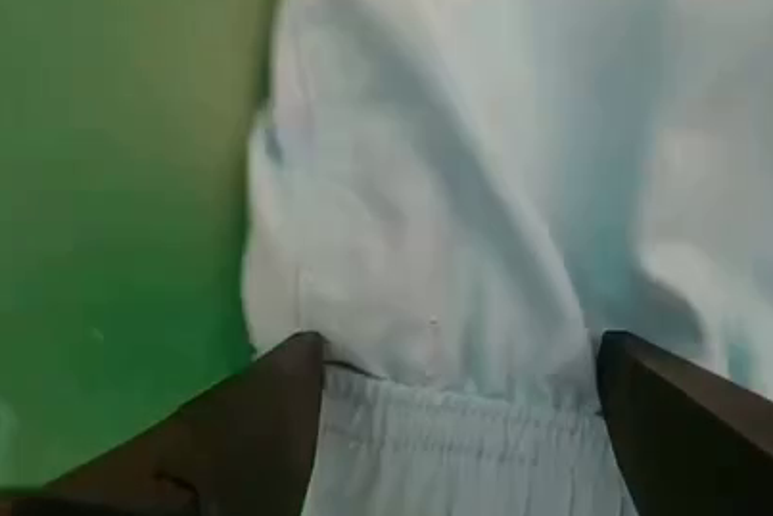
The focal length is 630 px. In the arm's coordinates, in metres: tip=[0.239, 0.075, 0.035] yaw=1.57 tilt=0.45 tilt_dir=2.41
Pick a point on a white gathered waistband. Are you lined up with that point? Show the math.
White gathered waistband: pixel (449, 488)
Where the gripper would land: (469, 366)
Offset right in the picture ~ -0.003 m
Offset up in the picture ~ -0.022 m
Picture right, in the arm's axes = (cos(yaw), sin(yaw)) = (cos(1.57), sin(1.57)) = (0.001, 1.000)
Picture up, in the arm's axes = (-sin(yaw), cos(yaw)) = (-1.000, 0.001)
Move = offset right * picture right + offset up * picture up = -0.003 * (0.001, 1.000) + (-0.022) * (-1.000, 0.001) = (0.022, -0.003) m
Goal = tip + move = (0.239, 0.075) + (0.022, -0.003) = (0.261, 0.072) m
Length of the move = sqrt(0.022**2 + (-0.003)**2) = 0.022 m
Lined up (within 0.02 m)? 0.022 >= 0.02, so no
